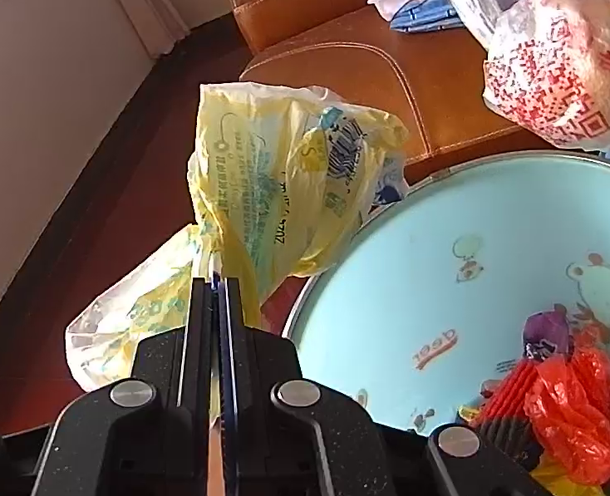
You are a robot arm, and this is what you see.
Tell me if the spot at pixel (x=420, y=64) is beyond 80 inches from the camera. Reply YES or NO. NO
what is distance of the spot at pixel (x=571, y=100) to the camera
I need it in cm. The depth is 12.5 centimeters.
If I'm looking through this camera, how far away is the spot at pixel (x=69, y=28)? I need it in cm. The depth is 176.4 centimeters.
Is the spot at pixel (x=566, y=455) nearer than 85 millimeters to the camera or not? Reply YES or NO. NO
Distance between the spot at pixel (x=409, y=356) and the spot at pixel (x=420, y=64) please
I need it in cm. Best guess: 61.5 centimeters.
